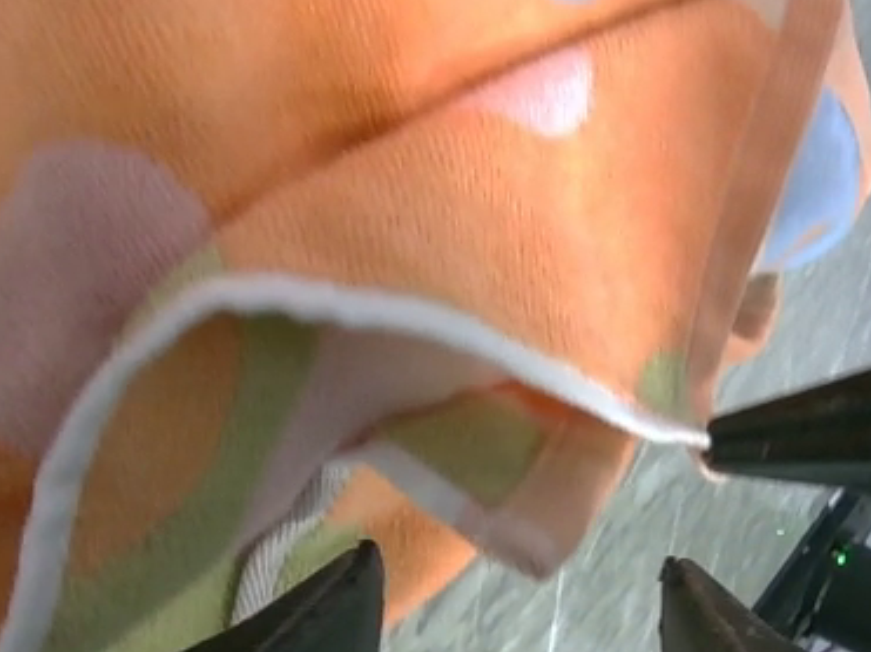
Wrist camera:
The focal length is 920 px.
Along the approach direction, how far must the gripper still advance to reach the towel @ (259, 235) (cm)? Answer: Estimated 1.7 cm.
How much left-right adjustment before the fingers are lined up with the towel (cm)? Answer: Best guess: 3.3 cm to the left.
